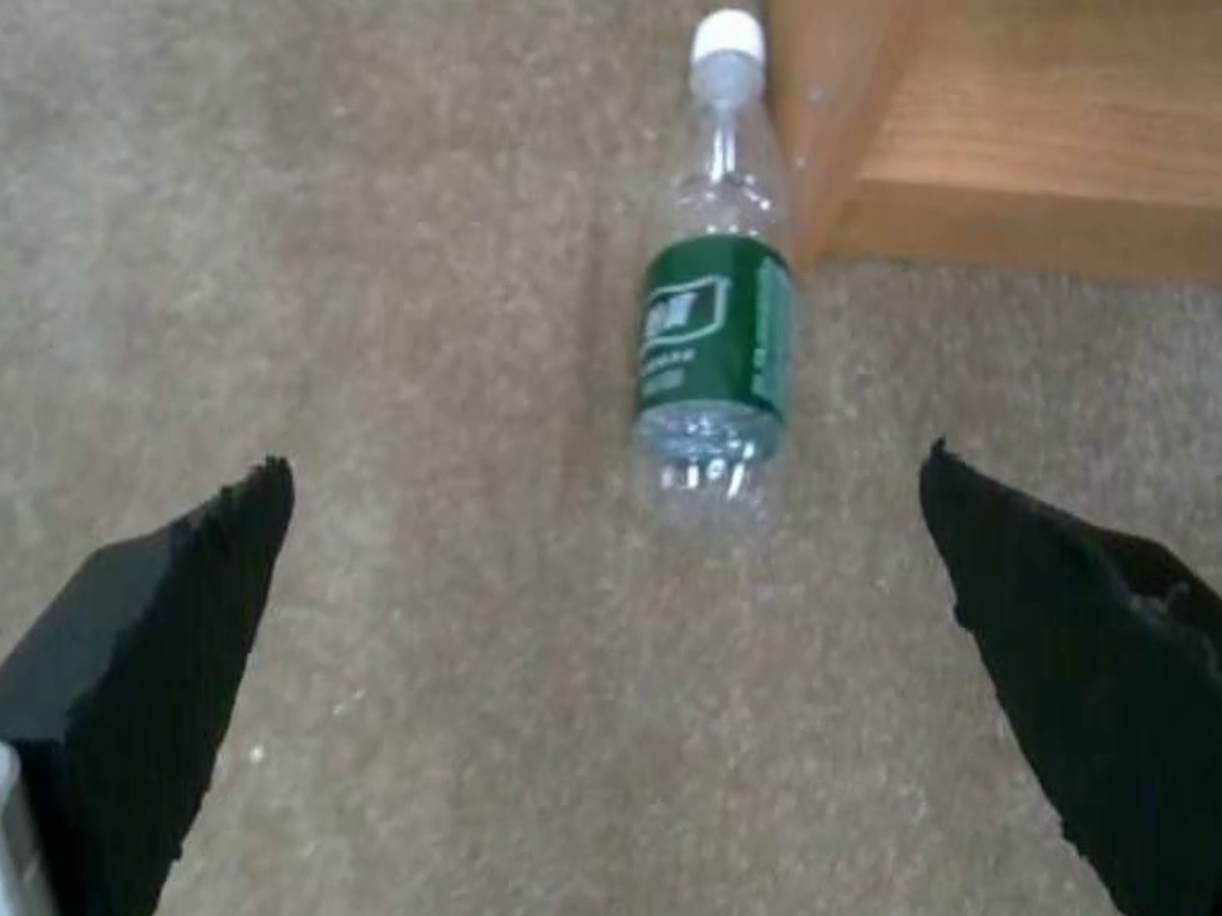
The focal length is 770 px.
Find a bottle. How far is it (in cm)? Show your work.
Pixel: (718, 295)
Edges: (651, 262), (790, 272)
Apparent span = √((790 - 651)² + (272 - 262)²) = 139 px
True span ≈ 5.8 cm
Distance = focal length × true span / apparent span = 770 × 5.8 / 139 = 32.1 cm
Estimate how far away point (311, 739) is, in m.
0.341
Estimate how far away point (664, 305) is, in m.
0.321
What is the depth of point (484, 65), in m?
0.399
